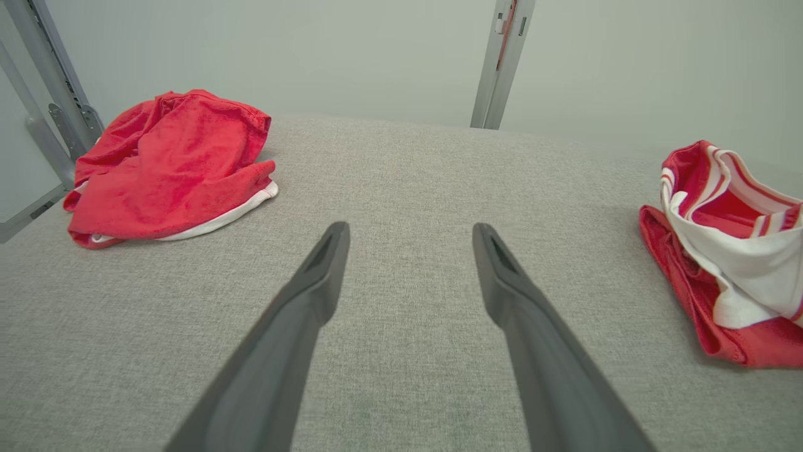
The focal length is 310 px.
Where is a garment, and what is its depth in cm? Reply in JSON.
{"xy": [171, 179], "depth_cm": 24.2}
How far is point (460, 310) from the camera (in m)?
0.204
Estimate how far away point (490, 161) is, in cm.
36.1
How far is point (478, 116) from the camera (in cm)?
75.7
